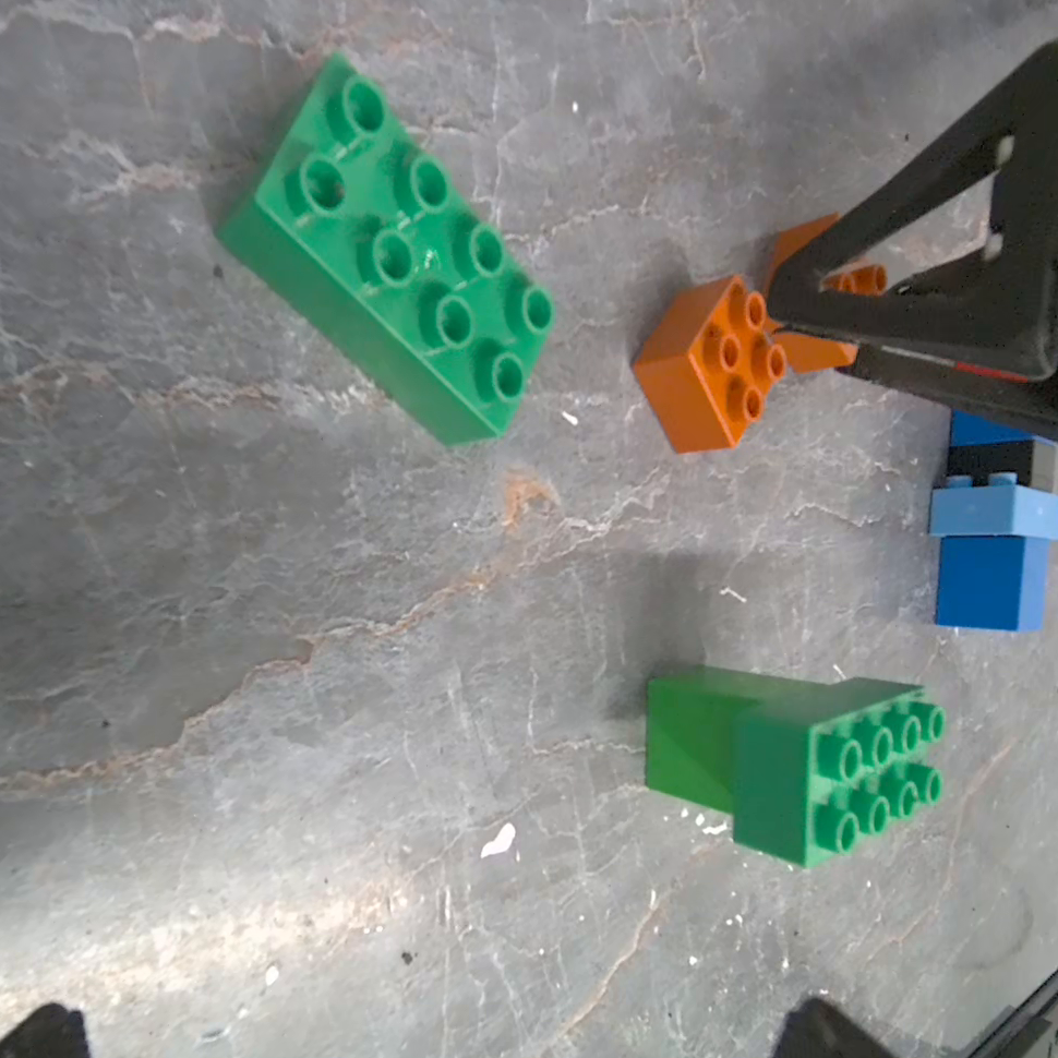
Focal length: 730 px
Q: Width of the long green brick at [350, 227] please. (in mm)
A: 36 mm
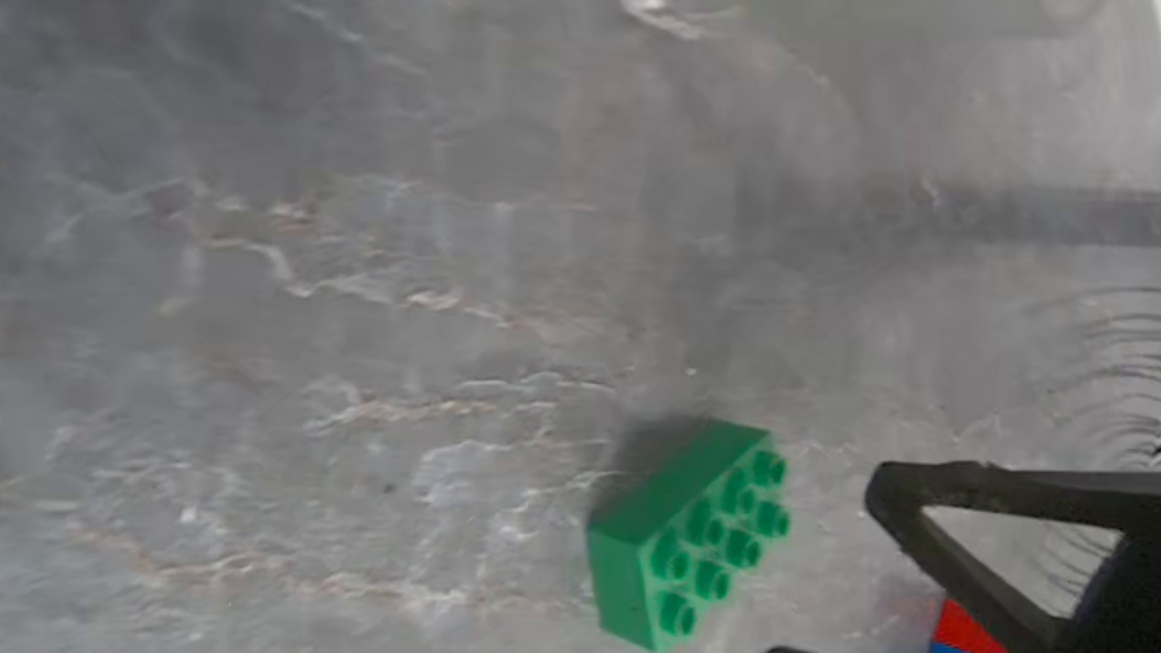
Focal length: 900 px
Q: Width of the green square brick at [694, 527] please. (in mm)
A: 36 mm
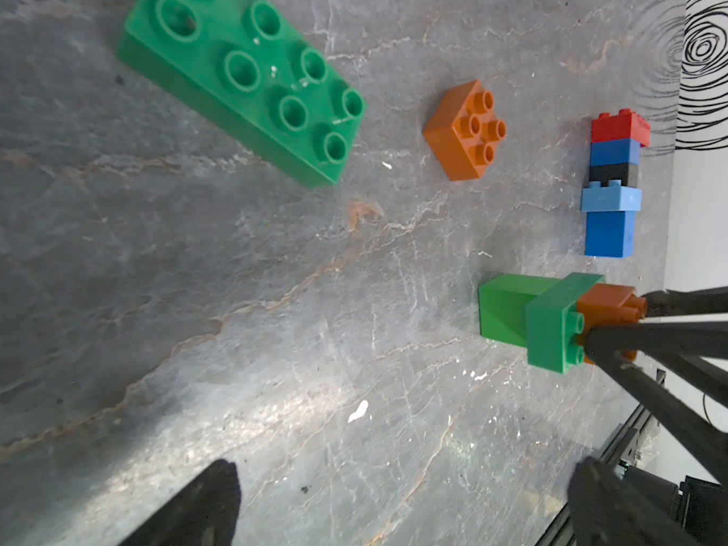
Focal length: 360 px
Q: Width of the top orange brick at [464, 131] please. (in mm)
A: 37 mm
